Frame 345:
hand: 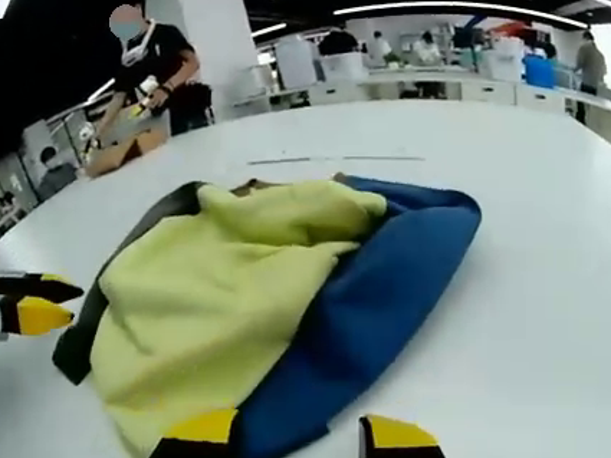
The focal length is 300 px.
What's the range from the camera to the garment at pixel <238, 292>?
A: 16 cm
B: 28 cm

A

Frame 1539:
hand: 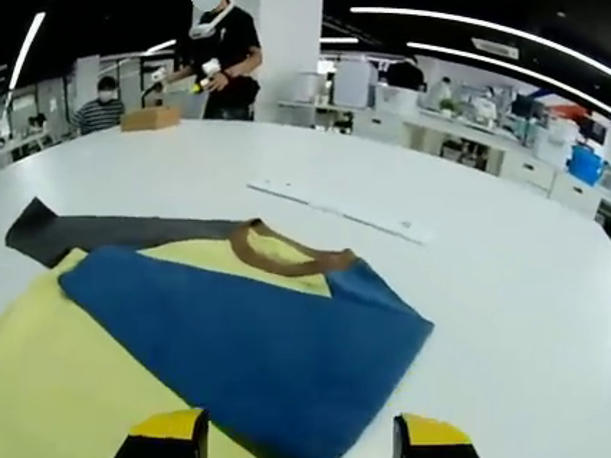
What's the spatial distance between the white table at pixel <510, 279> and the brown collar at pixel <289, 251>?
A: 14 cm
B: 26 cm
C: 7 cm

B

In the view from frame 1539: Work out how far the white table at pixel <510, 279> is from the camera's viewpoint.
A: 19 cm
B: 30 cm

B

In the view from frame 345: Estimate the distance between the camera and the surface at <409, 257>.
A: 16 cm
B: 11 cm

A

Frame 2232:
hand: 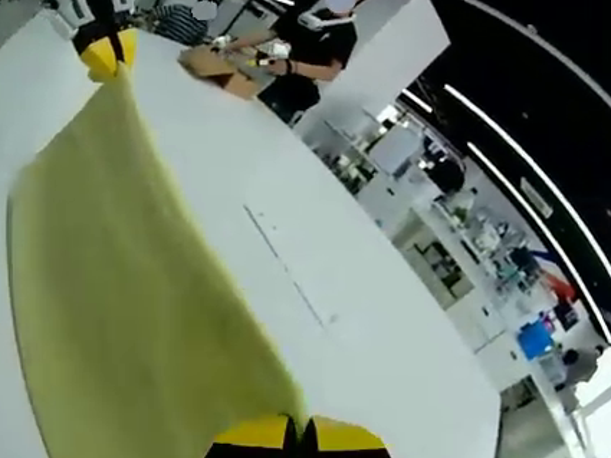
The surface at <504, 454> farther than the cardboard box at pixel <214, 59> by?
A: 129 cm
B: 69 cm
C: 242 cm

B

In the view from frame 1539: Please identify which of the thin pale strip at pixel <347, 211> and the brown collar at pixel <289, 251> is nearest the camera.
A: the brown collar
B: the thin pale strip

A

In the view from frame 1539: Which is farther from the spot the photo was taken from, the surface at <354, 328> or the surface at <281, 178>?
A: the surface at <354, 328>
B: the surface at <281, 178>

B

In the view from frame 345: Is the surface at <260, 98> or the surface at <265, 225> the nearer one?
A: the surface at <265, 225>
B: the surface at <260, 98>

A

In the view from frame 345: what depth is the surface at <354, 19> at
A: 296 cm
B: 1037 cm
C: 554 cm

C

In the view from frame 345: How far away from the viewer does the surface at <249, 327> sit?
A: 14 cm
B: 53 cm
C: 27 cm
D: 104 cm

A

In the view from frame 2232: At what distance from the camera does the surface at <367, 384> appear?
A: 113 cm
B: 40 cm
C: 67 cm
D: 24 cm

B

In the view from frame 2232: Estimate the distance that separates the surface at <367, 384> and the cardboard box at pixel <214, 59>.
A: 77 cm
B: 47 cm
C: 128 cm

C

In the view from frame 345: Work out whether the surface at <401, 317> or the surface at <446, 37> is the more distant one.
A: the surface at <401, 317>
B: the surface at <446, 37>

B

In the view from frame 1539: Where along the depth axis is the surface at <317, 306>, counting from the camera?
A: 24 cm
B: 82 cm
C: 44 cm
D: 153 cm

A

